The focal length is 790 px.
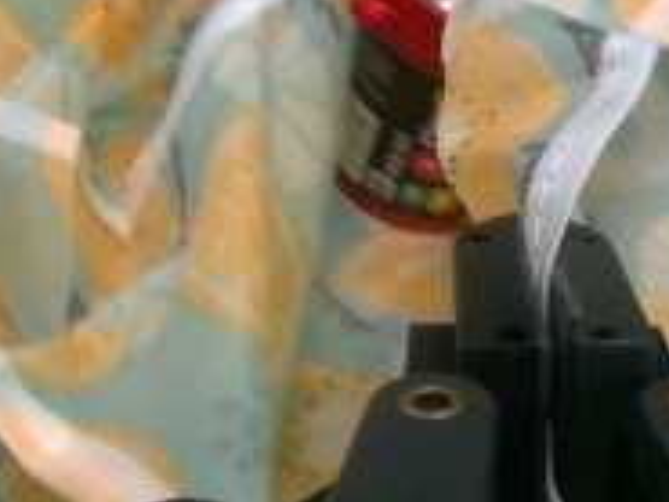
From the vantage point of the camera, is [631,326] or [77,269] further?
[77,269]

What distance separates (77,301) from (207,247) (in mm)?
27

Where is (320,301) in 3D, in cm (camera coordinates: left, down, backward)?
(0.3, 1.2, -19.5)

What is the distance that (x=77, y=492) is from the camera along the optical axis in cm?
13.4

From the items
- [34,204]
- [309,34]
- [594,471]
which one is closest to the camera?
[594,471]

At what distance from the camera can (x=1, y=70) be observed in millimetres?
195

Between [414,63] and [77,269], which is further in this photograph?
[414,63]

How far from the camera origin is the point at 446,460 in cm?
6.8

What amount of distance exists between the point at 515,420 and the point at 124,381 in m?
0.086

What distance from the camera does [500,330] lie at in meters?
0.088

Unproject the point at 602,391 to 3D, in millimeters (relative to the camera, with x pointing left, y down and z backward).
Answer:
(-29, 15, -82)

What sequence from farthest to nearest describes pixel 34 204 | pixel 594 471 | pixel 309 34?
pixel 309 34 > pixel 34 204 > pixel 594 471

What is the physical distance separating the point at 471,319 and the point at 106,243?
103 mm

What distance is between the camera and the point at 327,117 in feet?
0.609

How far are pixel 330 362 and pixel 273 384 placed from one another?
30 millimetres

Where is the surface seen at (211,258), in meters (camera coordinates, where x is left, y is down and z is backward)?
(0.023, 0.002, -0.160)

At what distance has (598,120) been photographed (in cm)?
12.2

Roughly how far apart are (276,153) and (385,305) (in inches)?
1.94

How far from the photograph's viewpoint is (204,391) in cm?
14.9

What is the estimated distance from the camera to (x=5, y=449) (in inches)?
5.66

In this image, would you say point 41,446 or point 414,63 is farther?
point 414,63

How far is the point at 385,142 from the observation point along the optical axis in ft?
0.689
